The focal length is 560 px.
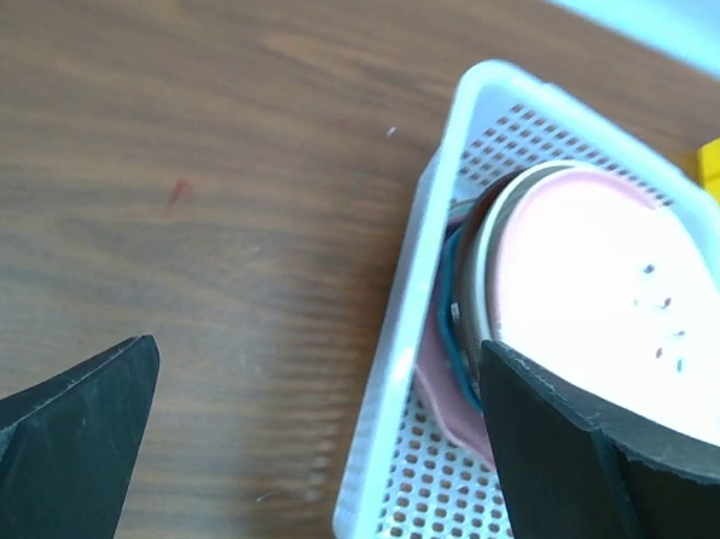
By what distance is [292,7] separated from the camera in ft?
1.392

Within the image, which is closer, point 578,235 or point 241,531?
point 241,531

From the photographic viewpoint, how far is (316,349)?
0.373 metres

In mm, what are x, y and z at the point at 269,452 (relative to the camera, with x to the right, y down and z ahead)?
(-56, 114, 344)

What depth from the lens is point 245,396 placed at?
34.4cm

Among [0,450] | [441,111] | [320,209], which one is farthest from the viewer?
[441,111]

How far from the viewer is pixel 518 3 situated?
0.551 m

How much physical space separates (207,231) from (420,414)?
19.4 cm

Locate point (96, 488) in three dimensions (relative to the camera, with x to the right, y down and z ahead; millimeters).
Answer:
(-54, 44, 111)

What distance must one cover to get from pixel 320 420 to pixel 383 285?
0.350 feet

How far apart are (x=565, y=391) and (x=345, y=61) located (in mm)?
384

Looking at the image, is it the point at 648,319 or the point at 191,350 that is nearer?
the point at 191,350

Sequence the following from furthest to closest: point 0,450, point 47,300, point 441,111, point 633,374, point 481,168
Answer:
point 441,111, point 481,168, point 633,374, point 47,300, point 0,450

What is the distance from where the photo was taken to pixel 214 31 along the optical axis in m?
0.389

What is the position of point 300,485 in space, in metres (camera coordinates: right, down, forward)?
(-0.037, 0.135, 0.348)

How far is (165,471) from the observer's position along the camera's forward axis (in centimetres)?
31.4

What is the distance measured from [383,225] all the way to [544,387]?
0.317 meters

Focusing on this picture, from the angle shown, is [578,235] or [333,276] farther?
[333,276]

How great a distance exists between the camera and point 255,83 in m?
0.395

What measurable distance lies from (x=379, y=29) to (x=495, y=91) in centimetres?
14.6

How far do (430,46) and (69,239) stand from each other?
335mm

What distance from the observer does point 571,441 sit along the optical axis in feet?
0.298

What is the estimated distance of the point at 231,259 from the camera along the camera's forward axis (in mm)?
359
